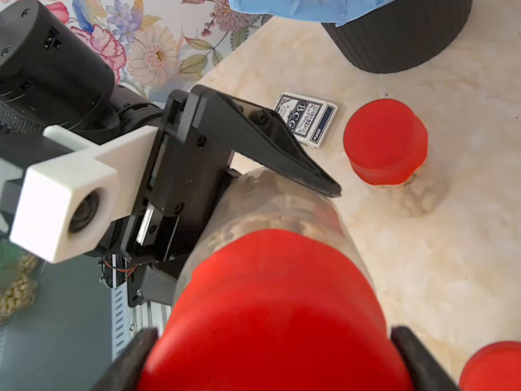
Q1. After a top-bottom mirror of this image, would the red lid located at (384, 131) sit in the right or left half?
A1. Right.

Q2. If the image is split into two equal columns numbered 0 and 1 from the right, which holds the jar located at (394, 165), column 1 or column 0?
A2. Column 0.

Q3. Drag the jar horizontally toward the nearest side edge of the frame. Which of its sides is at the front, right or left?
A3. Right.

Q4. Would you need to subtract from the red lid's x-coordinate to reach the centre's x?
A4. Yes.

